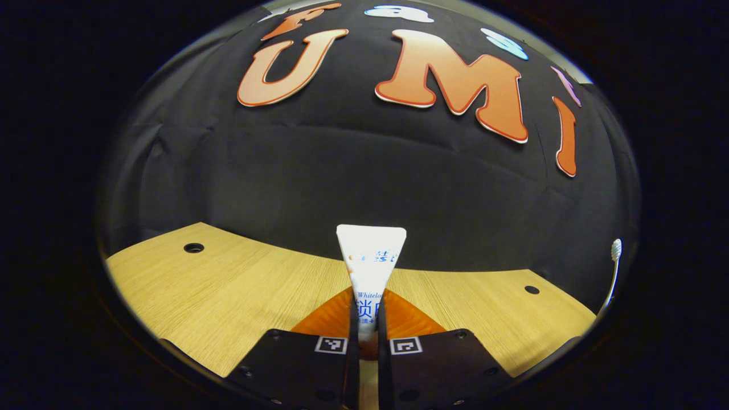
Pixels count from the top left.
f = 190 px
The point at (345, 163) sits 0.354 metres from the camera.
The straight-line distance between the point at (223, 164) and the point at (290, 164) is 0.228 metres.
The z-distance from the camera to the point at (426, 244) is 0.396 metres.
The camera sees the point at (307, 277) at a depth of 0.345 metres.
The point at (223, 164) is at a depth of 0.374 metres.
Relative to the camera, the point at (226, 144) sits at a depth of 0.358 metres.
